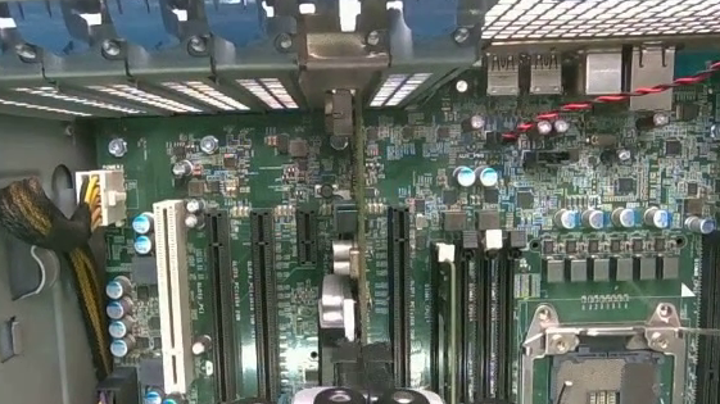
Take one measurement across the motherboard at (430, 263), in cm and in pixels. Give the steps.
Actual span ≈ 27.5 cm
Edges: (107, 255), (702, 271)
Span in the image = √((702 − 107)² + (271 − 255)²) = 595 px
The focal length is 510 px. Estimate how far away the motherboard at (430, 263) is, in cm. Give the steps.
Depth = focal length × actual span / span in the image = 510 × 27.5 / 595 = 23.6 cm
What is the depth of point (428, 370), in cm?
23.6
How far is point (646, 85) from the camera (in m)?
0.20
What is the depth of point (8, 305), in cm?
17.8
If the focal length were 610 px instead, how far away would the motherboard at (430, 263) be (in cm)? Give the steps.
Depth = focal length × actual span / span in the image = 610 × 27.5 / 595 = 28.2 cm
